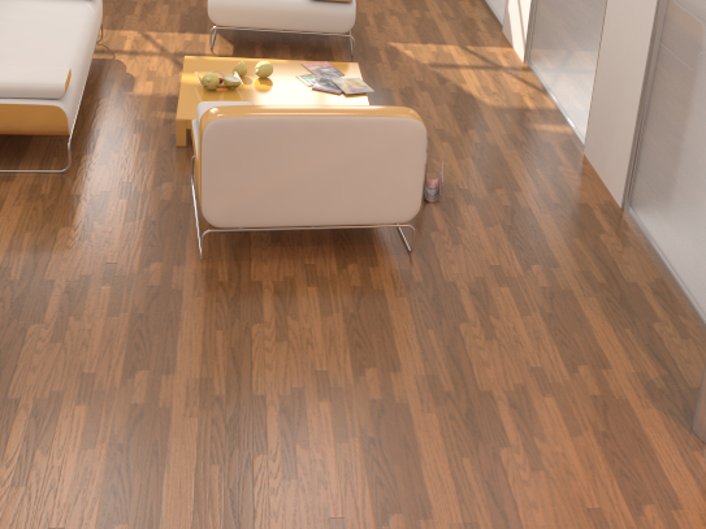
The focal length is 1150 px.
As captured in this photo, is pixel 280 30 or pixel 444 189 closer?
pixel 444 189

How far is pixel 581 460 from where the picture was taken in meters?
3.79

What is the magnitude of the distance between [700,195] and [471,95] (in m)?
2.49

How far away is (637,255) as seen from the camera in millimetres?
5141

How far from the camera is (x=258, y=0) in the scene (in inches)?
283

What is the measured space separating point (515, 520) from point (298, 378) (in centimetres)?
100

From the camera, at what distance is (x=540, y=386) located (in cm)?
416

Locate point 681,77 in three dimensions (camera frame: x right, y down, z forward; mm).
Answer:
(1416, -807, 4842)

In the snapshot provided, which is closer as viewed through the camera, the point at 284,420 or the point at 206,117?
the point at 284,420

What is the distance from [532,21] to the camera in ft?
24.2

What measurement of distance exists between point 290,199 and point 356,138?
1.22 ft

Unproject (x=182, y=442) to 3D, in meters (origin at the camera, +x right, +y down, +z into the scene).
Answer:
(-0.54, 0.57, 3.79)

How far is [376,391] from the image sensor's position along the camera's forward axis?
4088 mm

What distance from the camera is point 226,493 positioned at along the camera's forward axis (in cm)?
358

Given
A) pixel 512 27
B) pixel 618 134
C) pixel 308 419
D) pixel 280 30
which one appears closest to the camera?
pixel 308 419

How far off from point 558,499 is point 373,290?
4.61 ft

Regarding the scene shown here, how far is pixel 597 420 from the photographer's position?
3.99 m

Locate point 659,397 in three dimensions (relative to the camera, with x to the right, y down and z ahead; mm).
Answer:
(1117, 485, 4136)

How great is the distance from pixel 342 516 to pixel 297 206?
1627mm

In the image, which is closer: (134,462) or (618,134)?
(134,462)

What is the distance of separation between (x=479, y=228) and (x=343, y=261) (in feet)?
2.41

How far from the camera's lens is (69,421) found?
3.86m

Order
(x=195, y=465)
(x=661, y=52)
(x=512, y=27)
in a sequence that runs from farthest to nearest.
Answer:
(x=512, y=27) > (x=661, y=52) > (x=195, y=465)
